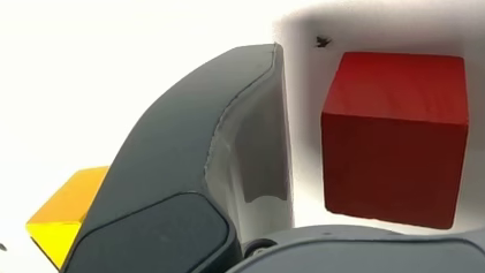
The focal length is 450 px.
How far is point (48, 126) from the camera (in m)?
0.234
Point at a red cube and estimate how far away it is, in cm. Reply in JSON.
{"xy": [396, 137], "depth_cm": 12.1}
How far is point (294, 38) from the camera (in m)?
0.164
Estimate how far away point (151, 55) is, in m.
0.188
